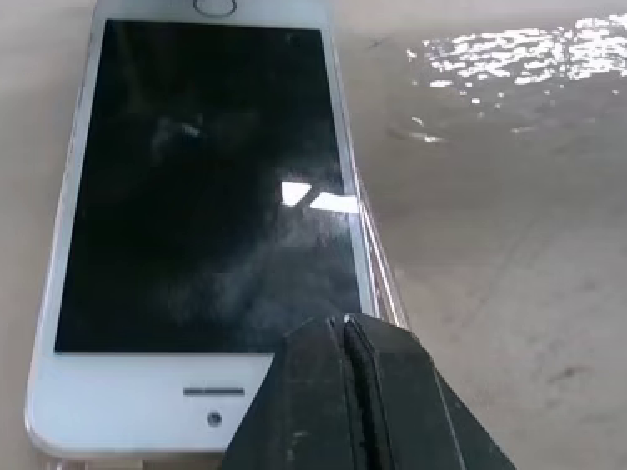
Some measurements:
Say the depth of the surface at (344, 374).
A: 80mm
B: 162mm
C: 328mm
A
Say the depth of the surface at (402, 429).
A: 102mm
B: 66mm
B
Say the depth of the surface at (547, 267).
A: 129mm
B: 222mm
A
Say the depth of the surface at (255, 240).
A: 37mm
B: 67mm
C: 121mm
C
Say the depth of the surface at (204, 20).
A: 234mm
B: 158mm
B
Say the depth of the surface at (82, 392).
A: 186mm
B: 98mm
B
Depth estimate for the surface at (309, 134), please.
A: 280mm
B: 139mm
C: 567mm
B
